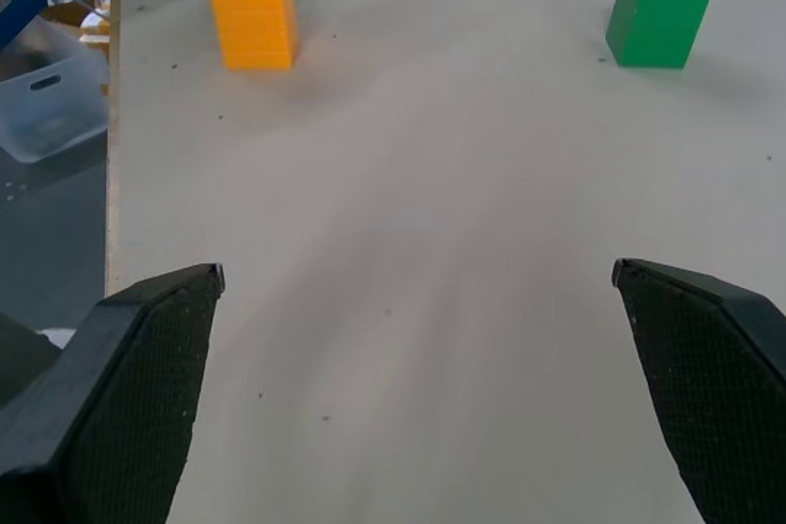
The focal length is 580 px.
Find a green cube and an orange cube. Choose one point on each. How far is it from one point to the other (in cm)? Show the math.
Green cube: pixel (657, 12), depth ≈ 25.5 cm
Orange cube: pixel (255, 15), depth ≈ 25.0 cm
Offset across the image ≈ 17.9 cm
Depth offset = 25.5 - 25.0 = 0.5 cm
Straight-line distance = √(offset across the image² + depth offset²) = √(17.9² + 0.5²) = 17.9 cm
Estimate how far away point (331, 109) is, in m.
0.245
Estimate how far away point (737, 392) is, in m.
0.069
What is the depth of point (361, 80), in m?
0.262
